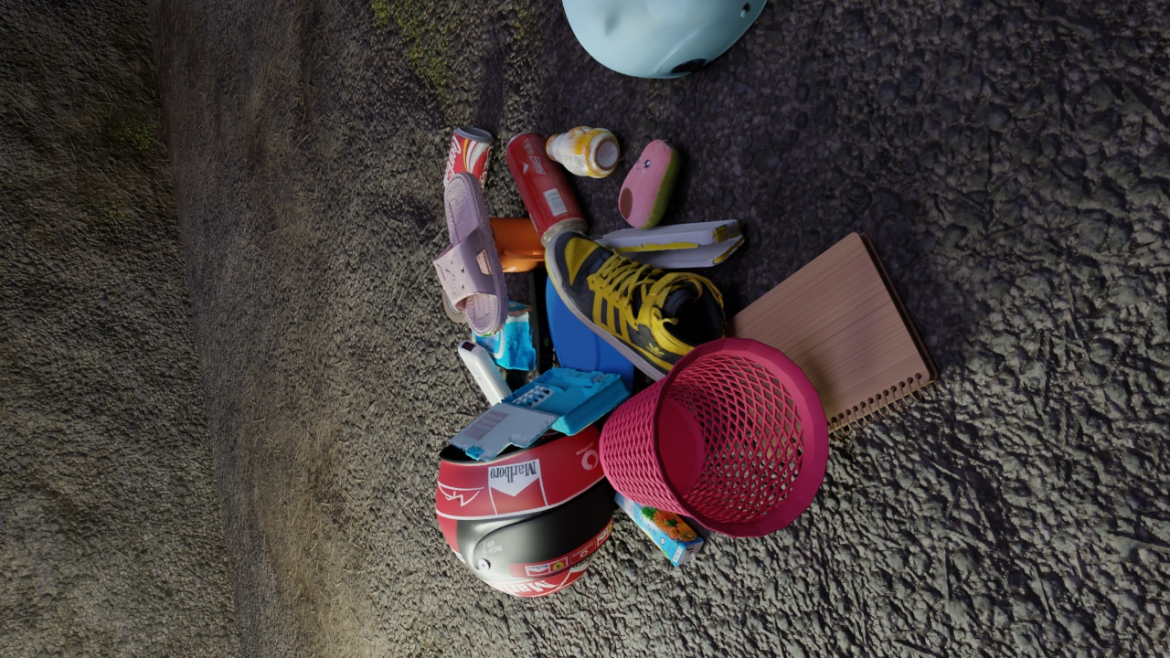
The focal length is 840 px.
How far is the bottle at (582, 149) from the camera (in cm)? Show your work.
Edge pixels: (546, 152), (620, 152)
Actual span across the view ≈ 9.6 cm
Span in the image = 620 − 546 = 74 px
Distance = focal length × actual span ÷ span in the image = 840 × 9.6 ÷ 74 = 109.0 cm
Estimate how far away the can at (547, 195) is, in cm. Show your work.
Edge pixels: (519, 134), (562, 230)
Actual span across the view ≈ 14.5 cm
Span in the image = √((562 − 519)² + (230 − 134)²) = 105 px
Distance = focal length × actual span ÷ span in the image = 840 × 14.5 ÷ 105 = 116.0 cm
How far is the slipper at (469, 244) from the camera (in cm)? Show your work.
Edge pixels: (450, 178), (489, 334)
Actual span across the view ≈ 22.1 cm
Span in the image = √((489 − 450)² + (334 − 178)²) = 161 px
Distance = focal length × actual span ÷ span in the image = 840 × 22.1 ÷ 161 = 115.3 cm
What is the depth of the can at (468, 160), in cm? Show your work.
Edge pixels: (457, 127), (445, 185)
Actual span across the view ≈ 9.3 cm
Span in the image = √((457 − 445)² + (185 − 127)²) = 59 px
Distance = focal length × actual span ÷ span in the image = 840 × 9.3 ÷ 59 = 132.4 cm
